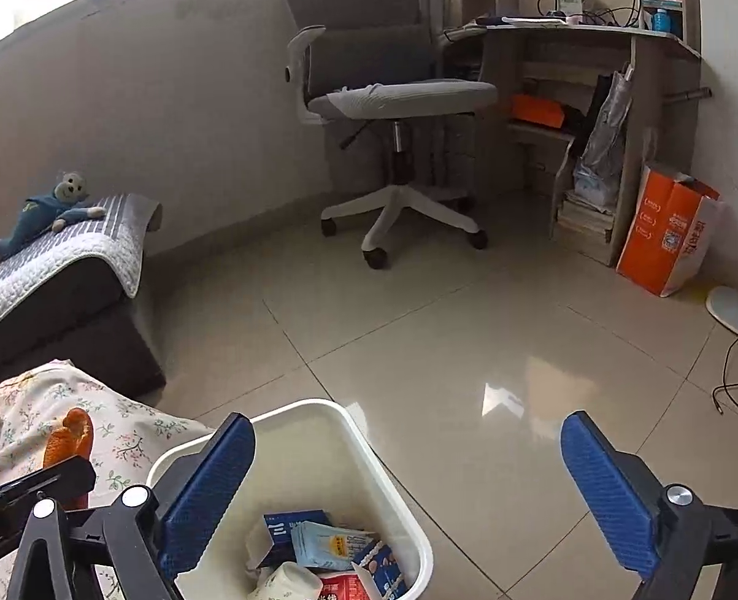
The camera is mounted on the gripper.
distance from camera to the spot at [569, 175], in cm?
101.5 cm
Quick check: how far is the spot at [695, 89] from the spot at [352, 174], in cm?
126.8 cm
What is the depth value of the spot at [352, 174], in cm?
140.7 cm
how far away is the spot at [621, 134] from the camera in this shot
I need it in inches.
30.1 in
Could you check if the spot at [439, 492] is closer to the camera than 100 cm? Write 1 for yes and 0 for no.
1
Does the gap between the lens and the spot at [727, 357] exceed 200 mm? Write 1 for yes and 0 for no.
1
